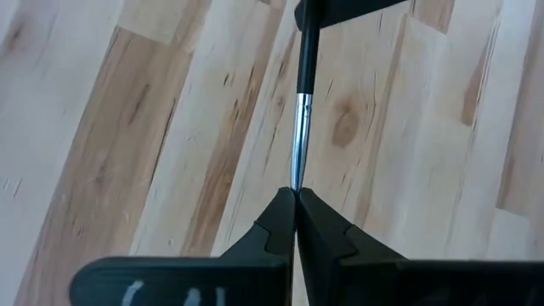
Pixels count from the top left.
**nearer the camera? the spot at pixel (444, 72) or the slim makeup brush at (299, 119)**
the slim makeup brush at (299, 119)

